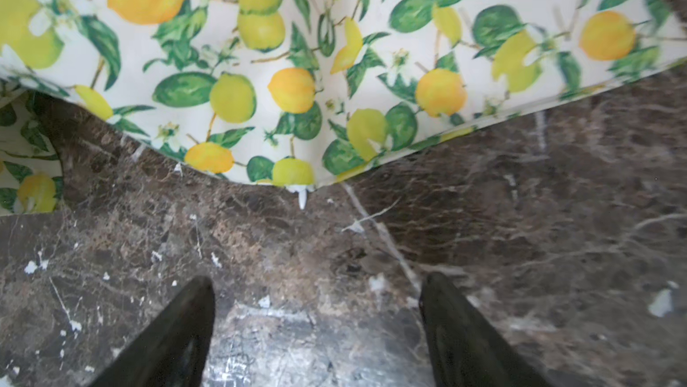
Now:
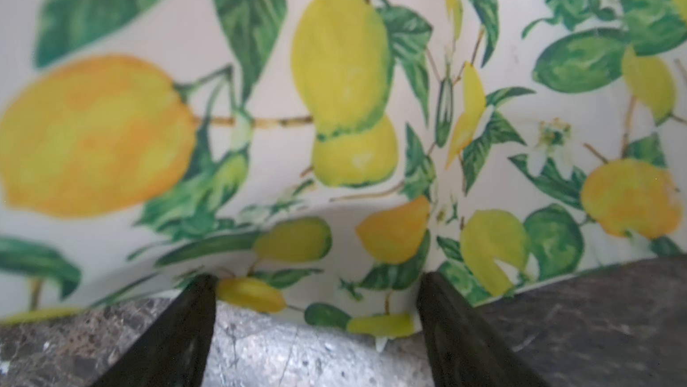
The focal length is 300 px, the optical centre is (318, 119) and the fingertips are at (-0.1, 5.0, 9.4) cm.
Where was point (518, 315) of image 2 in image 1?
[389, 187]
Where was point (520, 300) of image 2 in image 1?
[390, 177]
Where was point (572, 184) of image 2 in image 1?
[410, 88]
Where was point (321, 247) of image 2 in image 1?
[251, 106]
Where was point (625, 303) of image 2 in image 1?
[452, 172]
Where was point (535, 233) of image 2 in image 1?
[391, 121]
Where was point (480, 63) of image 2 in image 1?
[358, 19]
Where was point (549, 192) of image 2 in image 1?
[399, 95]
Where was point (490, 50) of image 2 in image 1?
[365, 11]
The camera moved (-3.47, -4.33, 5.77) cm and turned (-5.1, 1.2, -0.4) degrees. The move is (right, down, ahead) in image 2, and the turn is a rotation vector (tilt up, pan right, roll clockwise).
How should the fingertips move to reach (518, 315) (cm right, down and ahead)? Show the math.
In image 1: (389, 187)
Lens distortion: small
With the camera's turn undone = (389, 187) rotated by (5.1, -1.2, 0.4) degrees = (381, 160)
Parallax in y = 160 - 315 = -155 px
Pixels from centre = 160 - 119 = 41 px
Depth = (focal length · move down - pixels from centre · move ahead) / parallax = (300 · (-4.33) - 41 · 5.77) / (-155) = (-1299 - 236.57) / (-155) = -1535.57 / (-155) = 9.9 cm
Right of the camera ≈ 6.6 cm
Down from the camera ≈ 6.1 cm
Offset = (right, down, depth) - fingertips = (6.6, 6.1, 9.9) - (-0.1, 5.0, 9.4) = (6.7, 1.1, 0.5) cm
Would the fingertips close on that exact spot? no
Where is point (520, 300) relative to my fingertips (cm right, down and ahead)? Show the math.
In image 1: (390, 177)
Lens distortion: small
With the camera's turn undone = (390, 177) rotated by (5.1, -1.2, 0.4) degrees = (382, 150)
Parallax in y = 150 - 300 = -150 px
Pixels from centre = 150 - 119 = 31 px
Depth = (focal length · move down - pixels from centre · move ahead) / parallax = (300 · (-4.33) - 31 · 5.77) / (-150) = (-1299 - 178.87) / (-150) = -1477.87 / (-150) = 9.9 cm
Right of the camera ≈ 6.7 cm
Down from the camera ≈ 5.6 cm
Offset = (right, down, depth) - fingertips = (6.7, 5.6, 9.9) - (-0.1, 5.0, 9.4) = (6.8, 0.6, 0.5) cm
Would the fingertips close on that exact spot? no
